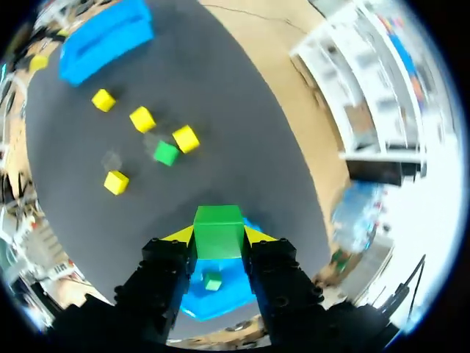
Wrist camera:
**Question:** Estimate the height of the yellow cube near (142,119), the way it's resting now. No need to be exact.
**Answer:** 3 cm

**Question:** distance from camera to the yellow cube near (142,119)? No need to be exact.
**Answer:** 22 cm

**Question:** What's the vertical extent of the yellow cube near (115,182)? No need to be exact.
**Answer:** 3 cm

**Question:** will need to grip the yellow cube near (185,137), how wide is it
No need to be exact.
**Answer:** 3 cm

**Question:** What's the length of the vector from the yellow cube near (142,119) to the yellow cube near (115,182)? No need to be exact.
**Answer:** 11 cm

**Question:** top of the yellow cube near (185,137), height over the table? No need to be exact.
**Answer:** 3 cm

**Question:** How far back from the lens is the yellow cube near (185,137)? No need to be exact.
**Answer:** 23 cm

